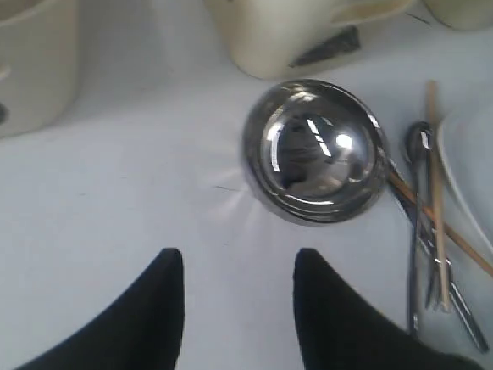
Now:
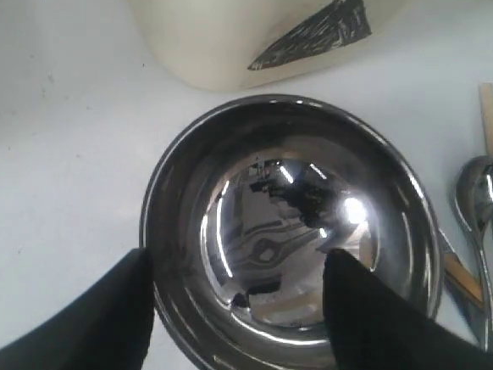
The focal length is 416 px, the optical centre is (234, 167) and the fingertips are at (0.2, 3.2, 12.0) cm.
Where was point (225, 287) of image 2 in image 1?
[278, 177]
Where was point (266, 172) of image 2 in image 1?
[300, 121]
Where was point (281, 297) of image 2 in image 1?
[306, 183]
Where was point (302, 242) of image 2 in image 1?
[317, 157]
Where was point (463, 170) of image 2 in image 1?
[410, 129]
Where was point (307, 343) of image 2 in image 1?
[320, 203]
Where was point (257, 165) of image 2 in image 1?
[295, 117]
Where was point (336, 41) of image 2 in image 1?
[340, 51]
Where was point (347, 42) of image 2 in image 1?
[346, 52]
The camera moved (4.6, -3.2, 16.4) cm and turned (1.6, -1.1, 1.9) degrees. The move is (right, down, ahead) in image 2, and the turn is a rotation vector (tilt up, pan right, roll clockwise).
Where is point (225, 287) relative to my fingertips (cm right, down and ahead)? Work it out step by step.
Same point in image 1: (278, 177)
Lens distortion: small
Without the rotation = (278, 177) rotated by (-1.6, 1.1, -1.9) degrees = (287, 187)
Disparity in y = 187 - 287 = -100 px
Pixels from centre = 187 - 167 = 20 px
Depth = (focal length * move down - pixels from centre * move ahead) / disparity = (416 * (-3.2) - 20 * 16.4) / (-100) = (-1331.2 - 328) / (-100) = -1659.2 / (-100) = 16.6 cm
Right of the camera = (x - centre x) * depth / focal length = (225 - 234) * 16.6 / 416 = -0.4 cm
Down from the camera = (y - centre y) * depth / focal length = (287 - 167) * 16.6 / 416 = 4.8 cm
Offset = (right, down, depth) - fingertips = (-0.4, 4.8, 16.6) - (0.2, 3.2, 12.0) = (-0.6, 1.6, 4.6) cm
Would closing now pinch that exact spot? no
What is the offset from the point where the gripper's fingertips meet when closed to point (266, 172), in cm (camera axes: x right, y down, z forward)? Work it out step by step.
Same point in image 1: (300, 121)
Lens distortion: small
Without the rotation = (300, 121) rotated by (-1.6, 1.1, -1.9) degrees = (307, 130)
Disparity in y = 130 - 172 = -42 px
Pixels from centre = 130 - 167 = -37 px
Depth = (focal length * move down - pixels from centre * move ahead) / disparity = (416 * (-3.2) - (-37) * 16.4) / (-42) = (-1331.2 - (-606.8)) / (-42) = -724.4 / (-42) = 17.2 cm
Right of the camera = (x - centre x) * depth / focal length = (266 - 234) * 17.2 / 416 = 1.3 cm
Down from the camera = (y - centre y) * depth / focal length = (172 - 167) * 17.2 / 416 = 0.2 cm
Offset = (right, down, depth) - fingertips = (1.3, 0.2, 17.2) - (0.2, 3.2, 12.0) = (1.1, -3.0, 5.2) cm
Would closing now pinch that exact spot? no
